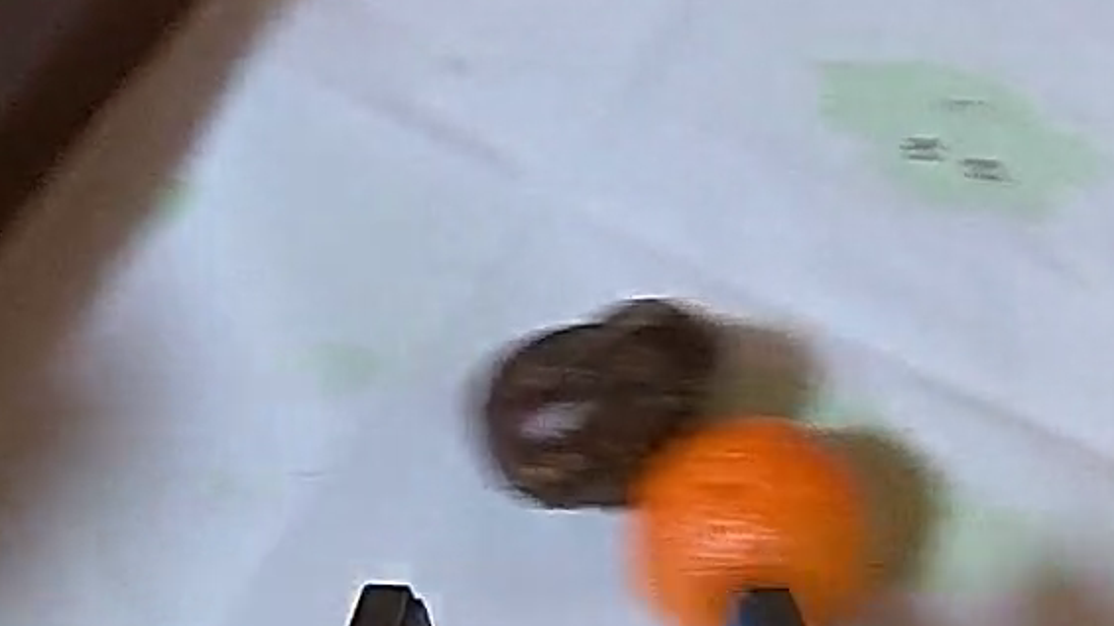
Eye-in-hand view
Which of the dark wrinkled fruit at x=583, y=402 or the orange at x=748, y=500 would a wiper moving upward from the image's bottom border reach sooner?
the orange
If the photo is revealed on screen with a downward wipe, which of the orange at x=748, y=500 or the dark wrinkled fruit at x=583, y=402 shows up first?
the dark wrinkled fruit
